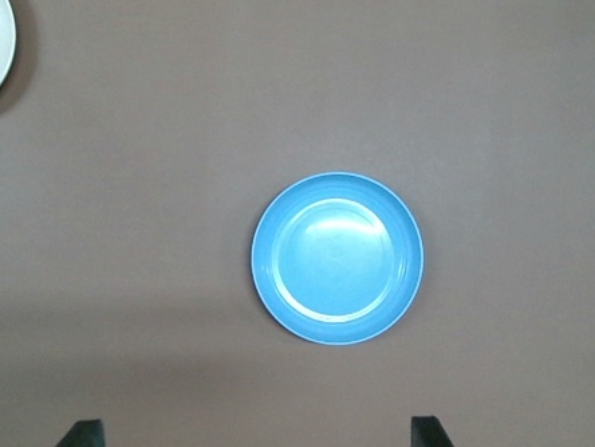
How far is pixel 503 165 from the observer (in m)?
0.627

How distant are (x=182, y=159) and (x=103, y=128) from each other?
99 millimetres

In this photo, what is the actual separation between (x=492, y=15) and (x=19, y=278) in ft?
2.113

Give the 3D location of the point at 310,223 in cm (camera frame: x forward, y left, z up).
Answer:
(61.2, -1.5, 0.0)

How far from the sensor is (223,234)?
24.08 inches

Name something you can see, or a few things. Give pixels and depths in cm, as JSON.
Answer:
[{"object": "blue plate", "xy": [337, 258], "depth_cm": 61.3}]

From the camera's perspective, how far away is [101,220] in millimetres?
606

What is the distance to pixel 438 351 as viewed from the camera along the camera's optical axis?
62.0 centimetres

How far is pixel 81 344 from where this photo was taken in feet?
1.976

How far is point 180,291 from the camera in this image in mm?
608

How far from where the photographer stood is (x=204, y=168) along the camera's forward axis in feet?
2.009

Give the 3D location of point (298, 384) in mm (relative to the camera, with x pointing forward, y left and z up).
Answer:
(613, -1, -192)

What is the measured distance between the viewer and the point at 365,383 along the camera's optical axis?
2.021ft

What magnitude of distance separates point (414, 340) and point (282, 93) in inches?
13.15

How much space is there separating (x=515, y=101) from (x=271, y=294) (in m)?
0.373
